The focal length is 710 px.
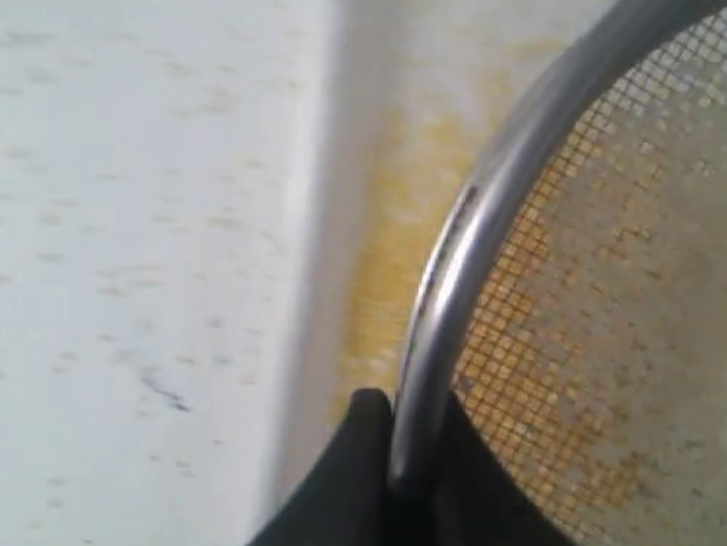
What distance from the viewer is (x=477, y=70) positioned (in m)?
0.186

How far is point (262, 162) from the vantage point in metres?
0.184

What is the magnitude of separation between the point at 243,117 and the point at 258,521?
0.339ft

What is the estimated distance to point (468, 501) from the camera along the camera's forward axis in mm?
82

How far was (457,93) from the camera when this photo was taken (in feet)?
0.609

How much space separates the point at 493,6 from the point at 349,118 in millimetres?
48

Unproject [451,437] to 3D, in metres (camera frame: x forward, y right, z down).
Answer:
(0.098, 0.012, 0.022)

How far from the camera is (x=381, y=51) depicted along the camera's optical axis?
0.182m

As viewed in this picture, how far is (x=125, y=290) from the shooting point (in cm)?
18.2

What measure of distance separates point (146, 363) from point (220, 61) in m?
0.078

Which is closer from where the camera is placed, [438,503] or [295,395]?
[438,503]

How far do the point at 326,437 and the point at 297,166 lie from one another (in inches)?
2.81

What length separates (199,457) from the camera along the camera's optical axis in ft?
0.620

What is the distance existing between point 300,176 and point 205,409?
65 millimetres

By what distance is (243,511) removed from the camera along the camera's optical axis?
18.8 centimetres

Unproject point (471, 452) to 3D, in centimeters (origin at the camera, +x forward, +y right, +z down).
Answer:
(9.4, 1.4, 2.3)

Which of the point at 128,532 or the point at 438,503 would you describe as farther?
the point at 128,532

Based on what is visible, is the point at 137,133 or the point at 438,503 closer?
the point at 438,503

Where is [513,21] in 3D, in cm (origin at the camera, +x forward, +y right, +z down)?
(18.6, 4.0, -6.6)

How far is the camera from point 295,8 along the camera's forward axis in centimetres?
18.1

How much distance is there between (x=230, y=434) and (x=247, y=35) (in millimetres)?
102
